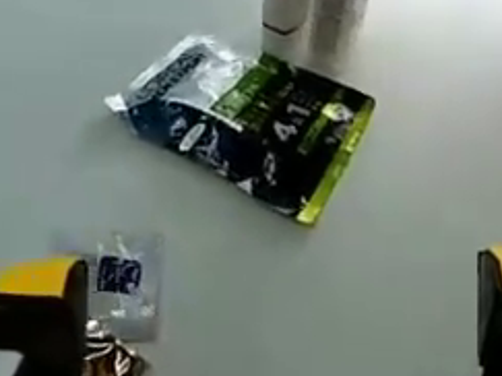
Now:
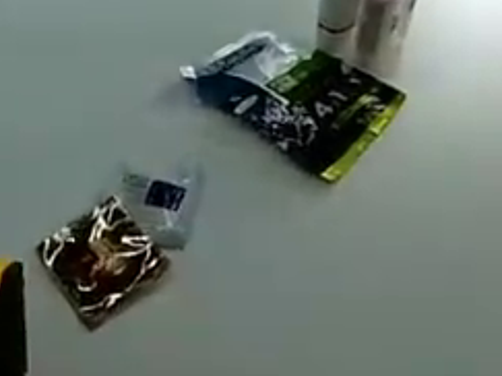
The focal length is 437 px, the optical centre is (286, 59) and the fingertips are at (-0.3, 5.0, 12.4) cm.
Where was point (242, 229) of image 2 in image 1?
[217, 302]
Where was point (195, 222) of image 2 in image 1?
[161, 302]
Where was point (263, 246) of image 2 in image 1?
[246, 321]
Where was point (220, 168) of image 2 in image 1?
[177, 223]
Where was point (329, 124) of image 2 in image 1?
[294, 150]
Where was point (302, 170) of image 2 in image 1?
[272, 213]
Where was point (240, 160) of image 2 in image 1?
[199, 209]
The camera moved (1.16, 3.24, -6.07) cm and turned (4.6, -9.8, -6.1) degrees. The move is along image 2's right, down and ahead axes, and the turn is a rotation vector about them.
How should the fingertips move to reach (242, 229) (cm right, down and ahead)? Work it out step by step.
In image 1: (217, 302)
Lens distortion: too large to triangulate
Estimated depth ≈ 24.9 cm
Right of the camera ≈ -2.7 cm
Down from the camera ≈ 10.2 cm
Offset = (right, down, depth) - fingertips = (-2.7, 10.2, 24.9) - (-0.3, 5.0, 12.4) = (-2.4, 5.2, 12.5) cm
Is that point where the fingertips would close? no
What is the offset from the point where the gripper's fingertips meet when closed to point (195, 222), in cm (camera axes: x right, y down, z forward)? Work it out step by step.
In image 1: (161, 302)
Lens distortion: too large to triangulate
Estimated depth ≈ 24.9 cm
Right of the camera ≈ -5.6 cm
Down from the camera ≈ 9.9 cm
Offset = (right, down, depth) - fingertips = (-5.6, 9.9, 24.9) - (-0.3, 5.0, 12.4) = (-5.3, 4.9, 12.5) cm
Is that point where the fingertips would close? no
